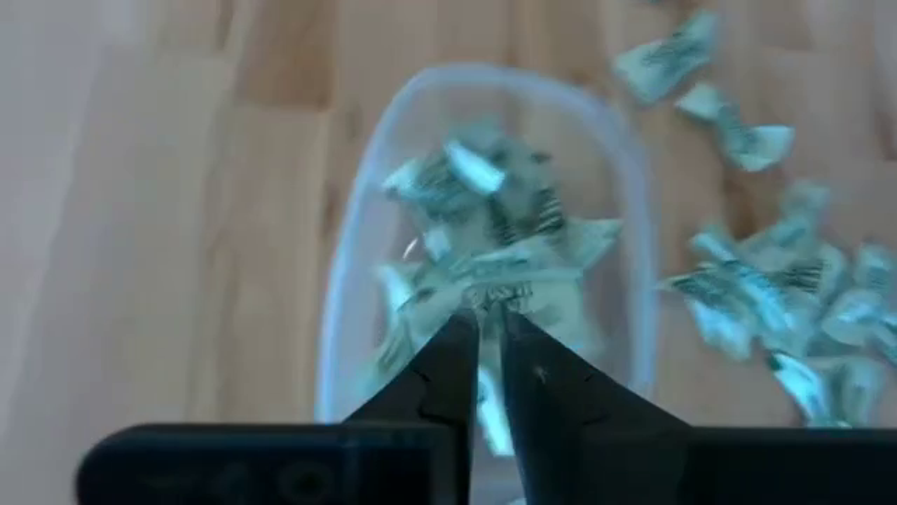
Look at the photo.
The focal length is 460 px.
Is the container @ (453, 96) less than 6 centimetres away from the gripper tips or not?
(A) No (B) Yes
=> A
